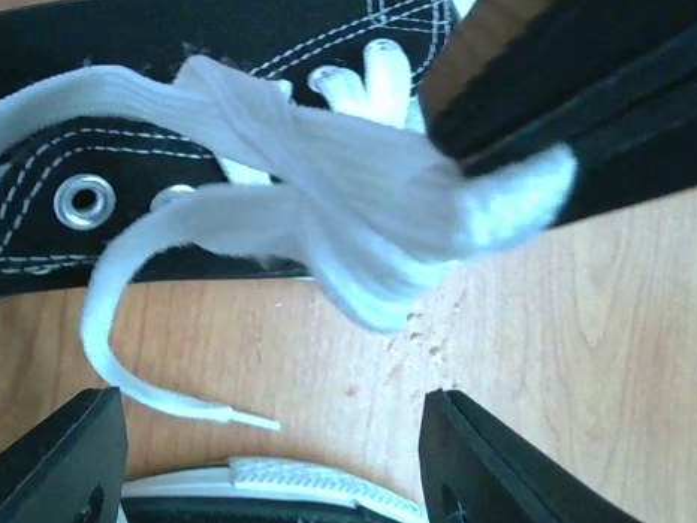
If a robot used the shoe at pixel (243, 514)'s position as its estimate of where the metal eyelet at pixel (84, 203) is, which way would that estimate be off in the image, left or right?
Right.
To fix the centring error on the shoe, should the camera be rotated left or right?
Left.
